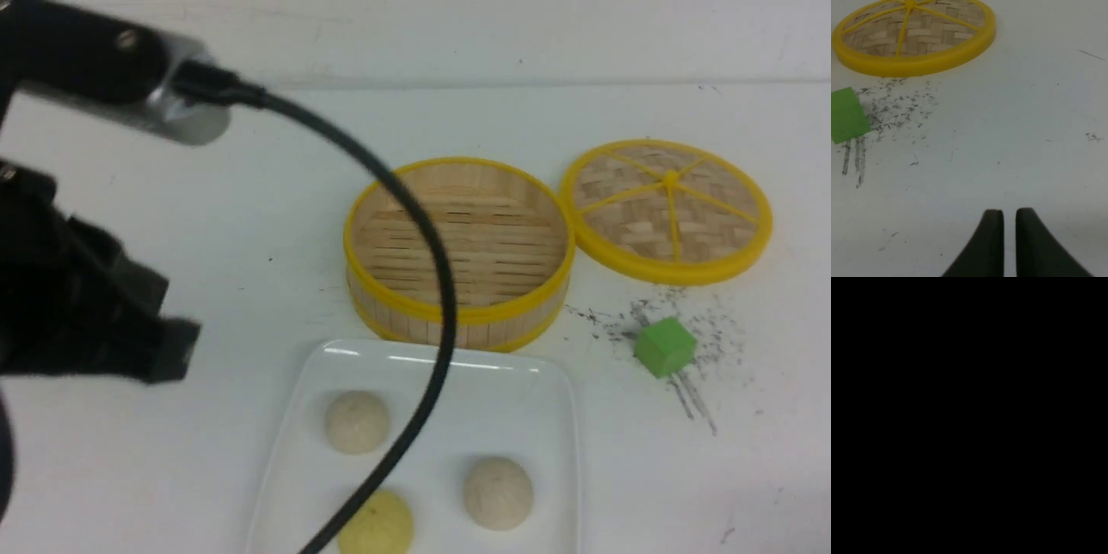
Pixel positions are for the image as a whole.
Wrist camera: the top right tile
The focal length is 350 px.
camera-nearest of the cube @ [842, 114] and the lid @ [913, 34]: the cube
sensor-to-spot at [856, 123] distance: 12.0 inches
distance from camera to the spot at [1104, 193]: 9.4 inches
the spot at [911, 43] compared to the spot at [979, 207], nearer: the spot at [979, 207]
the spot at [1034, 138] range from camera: 11.2 inches
